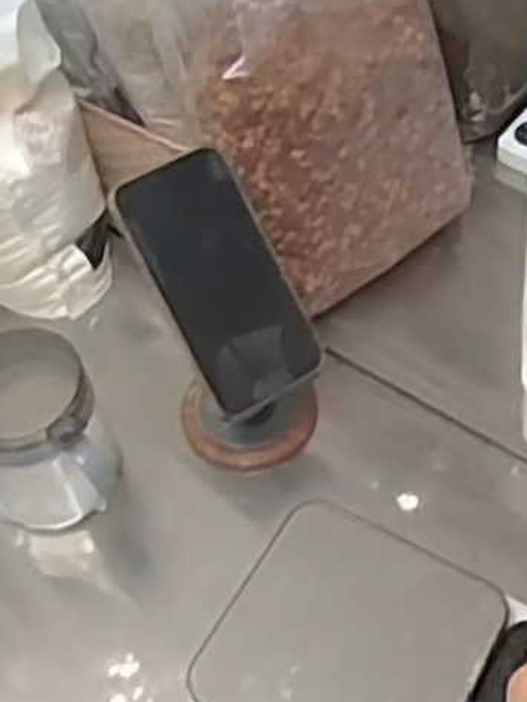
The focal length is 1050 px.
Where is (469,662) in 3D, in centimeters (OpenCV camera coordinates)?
(11.3, 17.0, 59.0)

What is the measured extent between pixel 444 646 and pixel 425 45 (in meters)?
0.399

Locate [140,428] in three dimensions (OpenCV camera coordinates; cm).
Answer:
(-9.2, 5.7, 80.1)

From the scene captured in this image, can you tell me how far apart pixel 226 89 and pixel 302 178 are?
8.0cm

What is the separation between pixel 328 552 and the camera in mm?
618

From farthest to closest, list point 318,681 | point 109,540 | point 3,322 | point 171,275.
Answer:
point 3,322 > point 109,540 > point 171,275 > point 318,681

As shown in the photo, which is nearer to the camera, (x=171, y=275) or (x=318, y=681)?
(x=318, y=681)

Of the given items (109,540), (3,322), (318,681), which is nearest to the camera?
(318,681)

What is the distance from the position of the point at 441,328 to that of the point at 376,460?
110 mm

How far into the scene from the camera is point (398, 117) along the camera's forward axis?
731 mm

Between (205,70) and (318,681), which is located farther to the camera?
(205,70)

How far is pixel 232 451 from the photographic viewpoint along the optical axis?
708mm

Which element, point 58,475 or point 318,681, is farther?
point 58,475

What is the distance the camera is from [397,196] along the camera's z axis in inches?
29.55

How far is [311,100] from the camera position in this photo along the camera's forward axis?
674 millimetres

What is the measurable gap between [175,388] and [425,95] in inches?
11.16

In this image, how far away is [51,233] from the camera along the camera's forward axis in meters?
0.764

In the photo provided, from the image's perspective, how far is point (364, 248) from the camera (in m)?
0.753

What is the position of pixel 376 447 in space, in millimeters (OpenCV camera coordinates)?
(83, 70, 778)

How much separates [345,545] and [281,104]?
0.276 meters

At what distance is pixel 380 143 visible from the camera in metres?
0.722

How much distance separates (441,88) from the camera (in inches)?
29.50

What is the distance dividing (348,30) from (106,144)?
0.232m
